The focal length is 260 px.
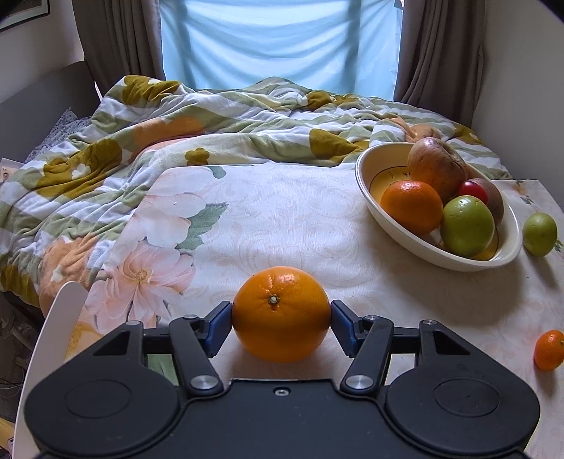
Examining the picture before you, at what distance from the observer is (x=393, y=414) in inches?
1.83

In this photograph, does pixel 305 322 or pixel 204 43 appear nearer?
pixel 305 322

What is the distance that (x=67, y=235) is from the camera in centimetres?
48.2

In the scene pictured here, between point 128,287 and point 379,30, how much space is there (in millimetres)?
1517

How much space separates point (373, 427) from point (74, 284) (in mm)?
209

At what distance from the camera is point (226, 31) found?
1.00m

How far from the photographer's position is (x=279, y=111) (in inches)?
33.74

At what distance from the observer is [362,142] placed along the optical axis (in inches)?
27.82

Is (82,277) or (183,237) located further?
(82,277)

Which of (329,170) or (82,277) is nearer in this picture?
(329,170)

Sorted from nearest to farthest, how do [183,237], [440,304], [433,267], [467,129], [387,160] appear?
[440,304], [433,267], [183,237], [387,160], [467,129]

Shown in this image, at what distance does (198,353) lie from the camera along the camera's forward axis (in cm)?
7.4

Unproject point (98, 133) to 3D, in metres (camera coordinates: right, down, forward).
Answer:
(-0.649, -0.398, 0.700)

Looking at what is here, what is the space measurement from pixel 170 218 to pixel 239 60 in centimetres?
130.8

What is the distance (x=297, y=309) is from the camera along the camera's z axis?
4.69 inches

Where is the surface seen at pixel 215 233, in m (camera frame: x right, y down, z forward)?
(-0.058, -0.011, 0.226)

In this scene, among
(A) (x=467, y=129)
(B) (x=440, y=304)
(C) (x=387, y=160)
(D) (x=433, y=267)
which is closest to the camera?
(B) (x=440, y=304)

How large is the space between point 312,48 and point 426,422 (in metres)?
1.48

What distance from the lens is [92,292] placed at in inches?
6.82

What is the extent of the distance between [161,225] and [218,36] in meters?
1.35

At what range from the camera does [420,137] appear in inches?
28.34

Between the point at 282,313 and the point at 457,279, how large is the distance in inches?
6.52

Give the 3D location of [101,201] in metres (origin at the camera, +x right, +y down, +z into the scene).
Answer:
(-0.476, -0.119, 0.568)
